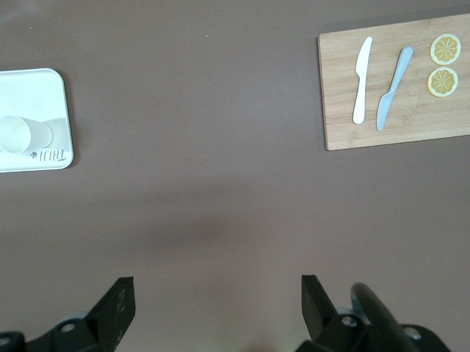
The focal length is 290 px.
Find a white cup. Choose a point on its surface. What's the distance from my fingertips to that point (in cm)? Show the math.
Where the fingertips would meet: at (218, 280), depth ≈ 16.4 cm
White cup: at (22, 135), depth ≈ 59.2 cm
Ahead = object depth - fingertip depth = 59.2 - 16.4 = 42.8 cm
Right of the fingertips ≈ -44.0 cm
Down from the fingertips ≈ -14.8 cm
Distance = sqrt(ahead^2 + right^2 + down^2) = sqrt(42.8^2 + (-44.0)^2 + (-14.8)^2) = 63.1 cm
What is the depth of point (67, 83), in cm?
62.2
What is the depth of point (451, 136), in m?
0.599
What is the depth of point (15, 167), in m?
0.651
